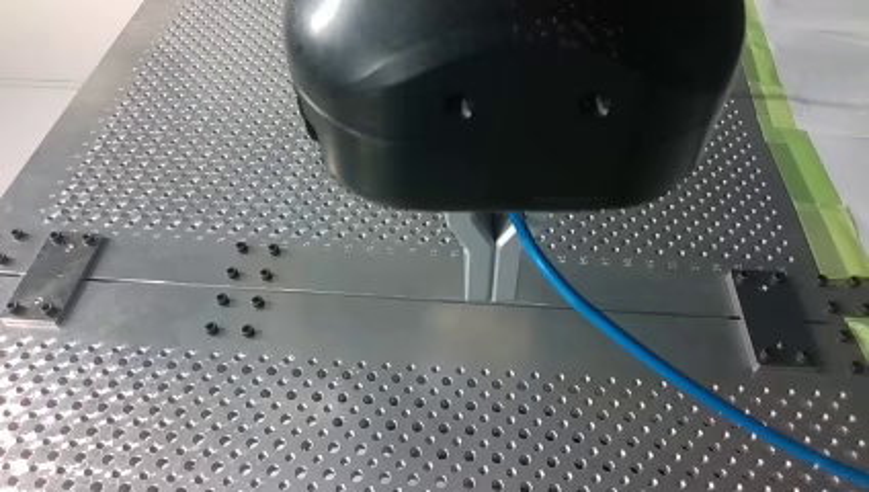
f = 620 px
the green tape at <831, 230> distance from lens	60 cm
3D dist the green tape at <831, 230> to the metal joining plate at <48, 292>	72 cm
